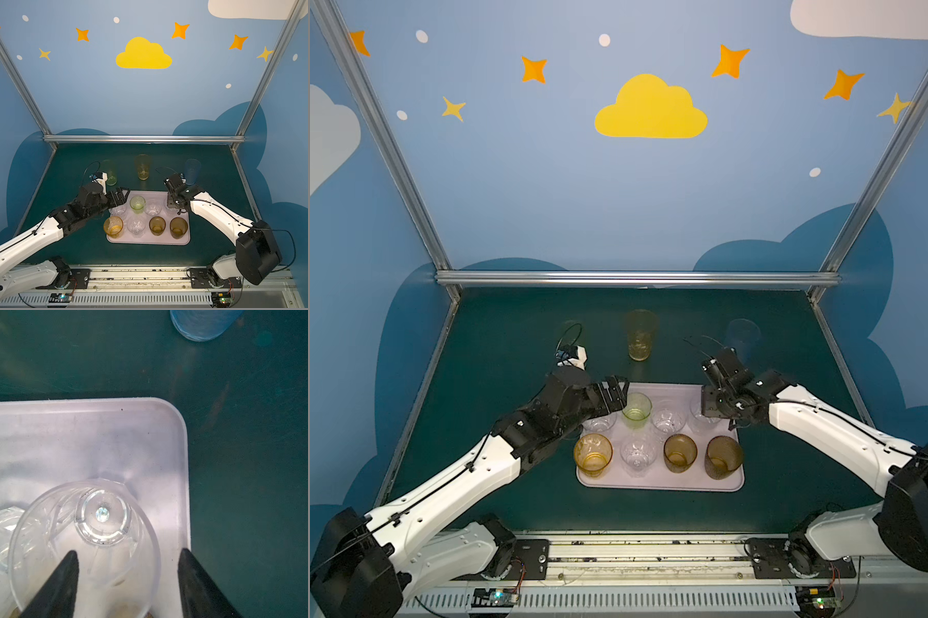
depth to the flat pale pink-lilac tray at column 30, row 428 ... 17.3 centimeters.
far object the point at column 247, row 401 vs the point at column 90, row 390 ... The point at column 247, row 401.
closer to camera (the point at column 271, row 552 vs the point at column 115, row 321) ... The point at column 115, row 321.
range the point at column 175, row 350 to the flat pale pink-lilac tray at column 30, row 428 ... 16.9 centimeters.
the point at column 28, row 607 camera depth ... 5.8 centimeters.
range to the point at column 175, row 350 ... 19.9 centimeters.
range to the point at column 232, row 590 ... 21.3 centimeters.
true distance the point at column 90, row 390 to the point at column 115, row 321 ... 7.3 centimeters.
